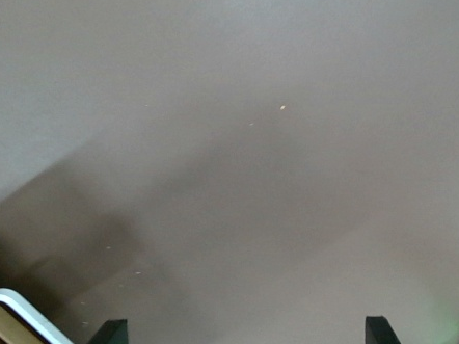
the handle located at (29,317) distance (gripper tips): 36.5 centimeters
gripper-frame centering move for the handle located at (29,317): left: 24.4 centimeters and down: 11.4 centimeters
